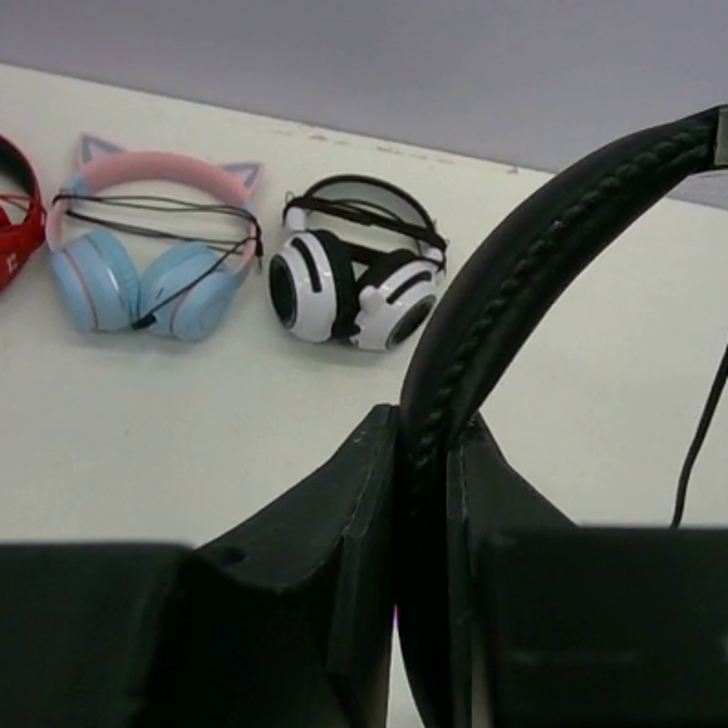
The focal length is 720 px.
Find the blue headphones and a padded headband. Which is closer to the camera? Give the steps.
Blue headphones: at (182, 297), depth: about 57.1 cm
Padded headband: at (112, 169), depth: about 65.6 cm
Compare the depths: 57.1 < 65.6
Answer: blue headphones
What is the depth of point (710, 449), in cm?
75.7
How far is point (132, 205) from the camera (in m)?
0.66
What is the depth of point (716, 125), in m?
0.12
